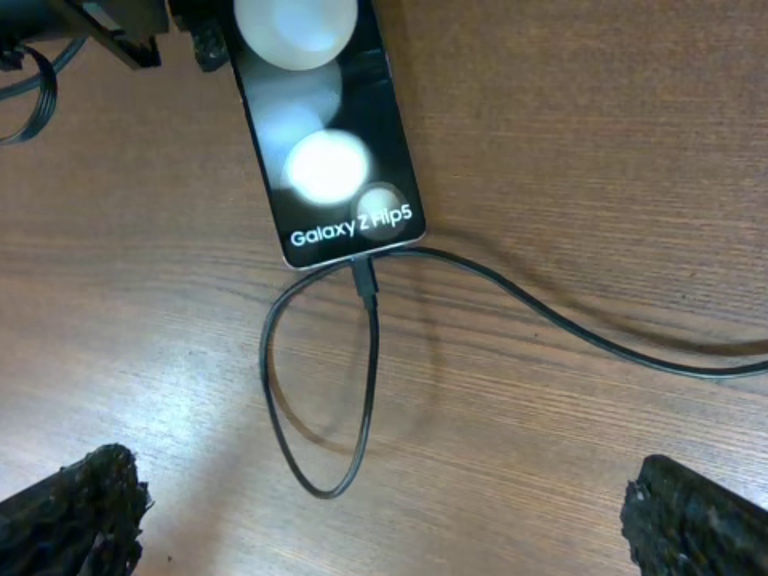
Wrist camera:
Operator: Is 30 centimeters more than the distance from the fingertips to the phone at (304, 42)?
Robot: Yes.
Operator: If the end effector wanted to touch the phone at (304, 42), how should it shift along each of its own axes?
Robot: Left 4.0 centimeters / up 7.4 centimeters / forward 18.7 centimeters.
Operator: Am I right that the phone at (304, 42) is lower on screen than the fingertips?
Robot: No.
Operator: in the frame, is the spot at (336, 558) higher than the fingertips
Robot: No.
